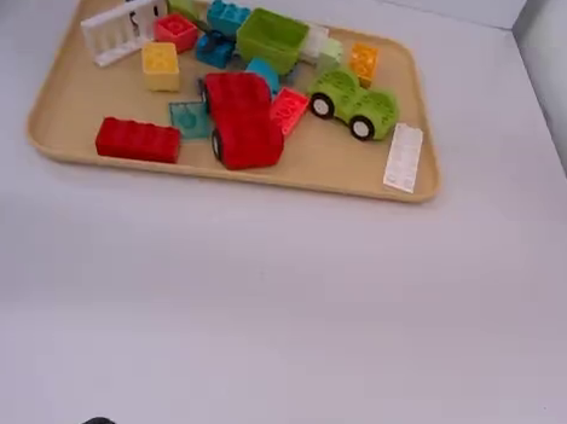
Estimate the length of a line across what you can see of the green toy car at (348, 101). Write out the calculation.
Real span: about 9.5 cm
Opposite edges: (314, 81), (392, 127)
Span in the image = sqrt((392 - 314)^2 + (127 - 81)^2) = 91 px
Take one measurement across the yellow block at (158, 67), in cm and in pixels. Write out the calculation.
Real span: about 3.2 cm
Opposite edges: (143, 67), (178, 67)
Span in the image = 178 - 143 = 35 px
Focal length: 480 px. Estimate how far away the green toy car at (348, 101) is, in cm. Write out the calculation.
Depth = focal length * real span / span in the image = 480 * 9.5 / 91 = 50.1 cm
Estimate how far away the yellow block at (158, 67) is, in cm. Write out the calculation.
Depth = focal length * real span / span in the image = 480 * 3.2 / 35 = 43.9 cm
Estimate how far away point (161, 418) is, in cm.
31.2
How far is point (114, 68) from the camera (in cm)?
46.9
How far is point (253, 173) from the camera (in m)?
0.44
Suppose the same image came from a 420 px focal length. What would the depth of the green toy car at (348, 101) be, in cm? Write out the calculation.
Depth = focal length * real span / span in the image = 420 * 9.5 / 91 = 43.8 cm
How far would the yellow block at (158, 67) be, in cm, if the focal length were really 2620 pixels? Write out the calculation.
Depth = focal length * real span / span in the image = 2620 * 3.2 / 35 = 239.5 cm
